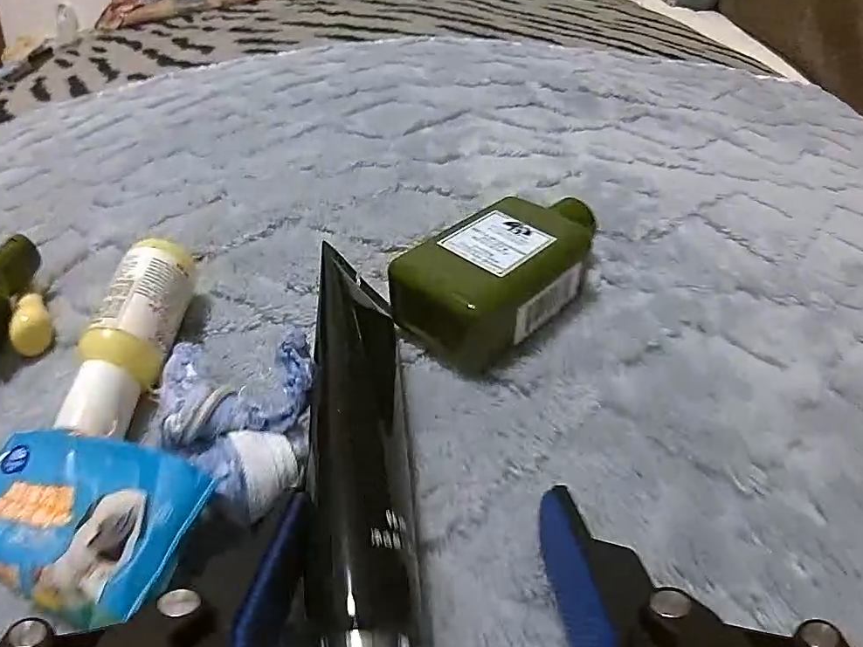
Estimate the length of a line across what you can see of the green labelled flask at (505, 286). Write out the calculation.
Physical span ≈ 4.5 cm
Opposite edges: (464, 219), (535, 334)
Apparent span = √((535 − 464)² + (334 − 219)²) = 135 px
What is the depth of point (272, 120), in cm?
33.8
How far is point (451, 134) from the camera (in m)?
0.302
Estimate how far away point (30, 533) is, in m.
0.105
